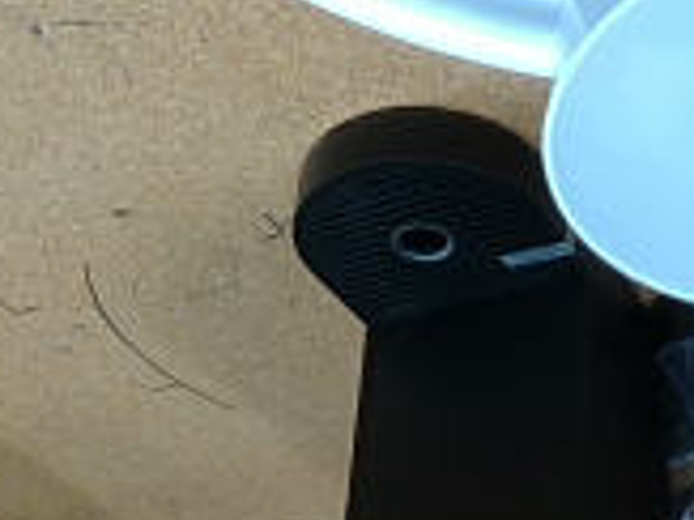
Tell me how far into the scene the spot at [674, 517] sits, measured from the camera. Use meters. About 0.596 m.
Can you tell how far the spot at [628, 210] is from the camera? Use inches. About 7.7 in.
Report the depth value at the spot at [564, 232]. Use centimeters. About 56.9 cm.
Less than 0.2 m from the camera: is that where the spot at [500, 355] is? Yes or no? No.
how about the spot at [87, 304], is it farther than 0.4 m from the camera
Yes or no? Yes.
